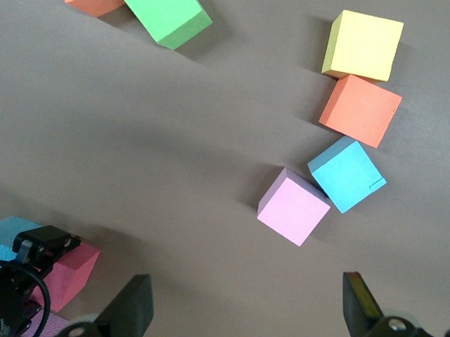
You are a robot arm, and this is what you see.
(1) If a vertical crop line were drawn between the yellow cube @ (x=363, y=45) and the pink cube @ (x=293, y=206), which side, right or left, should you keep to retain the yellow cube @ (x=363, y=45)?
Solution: Right.
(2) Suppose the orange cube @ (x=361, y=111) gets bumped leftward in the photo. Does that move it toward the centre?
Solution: Yes.
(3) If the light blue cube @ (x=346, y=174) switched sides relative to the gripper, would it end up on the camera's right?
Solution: No.
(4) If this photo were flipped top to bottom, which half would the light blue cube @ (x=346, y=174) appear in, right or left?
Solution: Right.
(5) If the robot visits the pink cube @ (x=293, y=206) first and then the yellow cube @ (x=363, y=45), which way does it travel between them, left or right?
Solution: Right.
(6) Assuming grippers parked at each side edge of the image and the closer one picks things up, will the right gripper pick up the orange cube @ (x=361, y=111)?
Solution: Yes.
